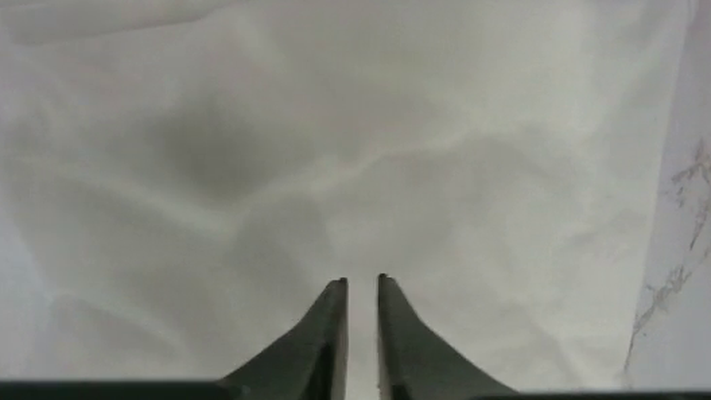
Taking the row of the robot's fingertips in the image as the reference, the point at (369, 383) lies below it.
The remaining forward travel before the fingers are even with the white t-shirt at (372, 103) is 8.0 centimetres.
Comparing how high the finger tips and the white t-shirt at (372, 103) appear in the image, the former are lower.
